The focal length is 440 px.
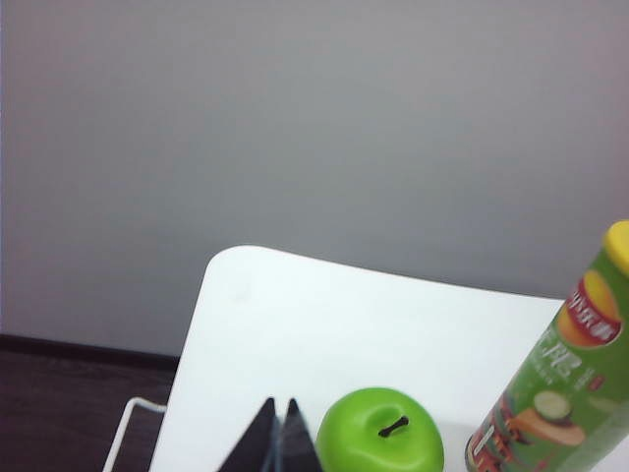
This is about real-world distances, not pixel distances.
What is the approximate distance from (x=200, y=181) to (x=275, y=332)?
48.5cm

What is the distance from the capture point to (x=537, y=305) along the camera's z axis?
50.6cm

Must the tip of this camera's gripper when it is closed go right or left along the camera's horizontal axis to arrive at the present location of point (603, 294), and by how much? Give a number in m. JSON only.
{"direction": "right", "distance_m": 0.153}

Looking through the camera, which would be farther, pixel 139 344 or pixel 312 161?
pixel 139 344

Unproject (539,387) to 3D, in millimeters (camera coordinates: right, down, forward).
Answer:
(129, 90, 268)

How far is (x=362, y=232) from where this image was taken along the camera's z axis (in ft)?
2.87

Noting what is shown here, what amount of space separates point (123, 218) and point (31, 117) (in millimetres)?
224

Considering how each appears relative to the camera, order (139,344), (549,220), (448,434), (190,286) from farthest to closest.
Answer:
(139,344) > (190,286) > (549,220) > (448,434)

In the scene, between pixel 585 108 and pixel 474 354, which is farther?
pixel 585 108

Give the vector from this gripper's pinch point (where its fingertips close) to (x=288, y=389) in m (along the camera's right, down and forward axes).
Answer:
(-0.018, 0.083, 0.259)

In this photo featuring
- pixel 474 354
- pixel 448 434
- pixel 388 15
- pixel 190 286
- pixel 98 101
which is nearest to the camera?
pixel 448 434

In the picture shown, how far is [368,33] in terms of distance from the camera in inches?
26.00

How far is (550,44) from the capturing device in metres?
0.67

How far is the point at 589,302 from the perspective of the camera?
238 millimetres

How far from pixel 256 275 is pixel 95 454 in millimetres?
795

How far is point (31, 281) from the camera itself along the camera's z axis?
0.96 m

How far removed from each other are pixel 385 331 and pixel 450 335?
67mm

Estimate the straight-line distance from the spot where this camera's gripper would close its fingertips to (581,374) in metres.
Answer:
0.21

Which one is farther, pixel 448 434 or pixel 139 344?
pixel 139 344

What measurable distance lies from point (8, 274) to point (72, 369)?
30.5cm

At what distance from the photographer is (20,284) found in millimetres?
962

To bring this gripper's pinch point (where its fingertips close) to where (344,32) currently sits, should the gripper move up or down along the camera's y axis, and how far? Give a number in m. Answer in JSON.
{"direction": "up", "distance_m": 0.339}

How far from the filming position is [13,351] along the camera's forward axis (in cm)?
111.2

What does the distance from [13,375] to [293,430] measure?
1.27 m

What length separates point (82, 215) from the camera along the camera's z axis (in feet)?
2.80

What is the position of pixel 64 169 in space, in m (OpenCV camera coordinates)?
(-0.458, -0.120, 0.796)

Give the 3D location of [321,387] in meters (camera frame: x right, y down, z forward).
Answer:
(-0.001, 0.122, 0.361)
